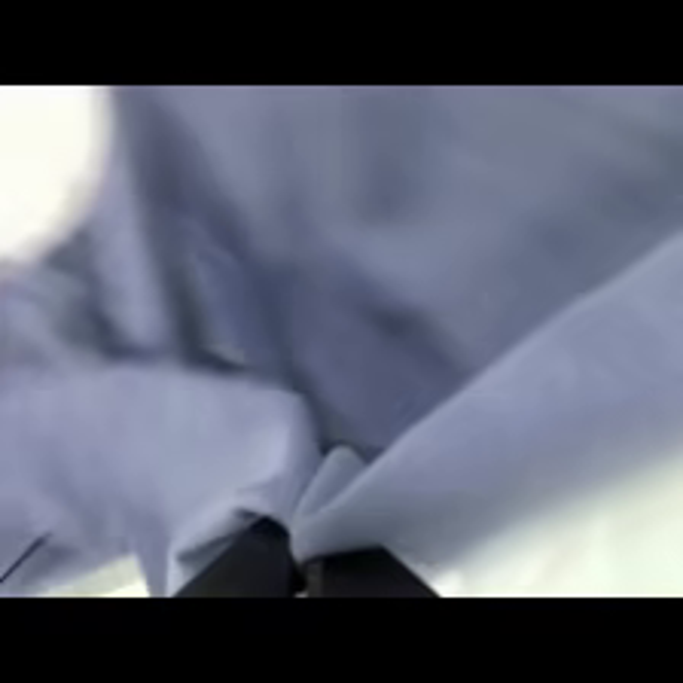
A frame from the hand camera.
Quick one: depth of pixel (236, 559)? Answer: 0.148m
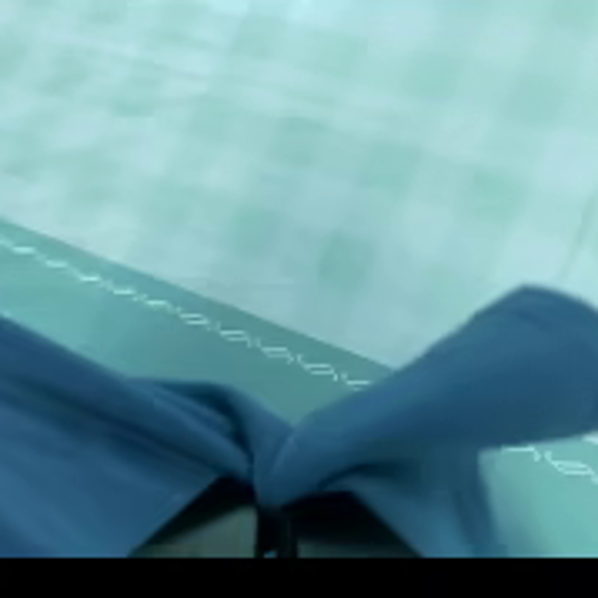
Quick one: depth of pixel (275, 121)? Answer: 0.606m
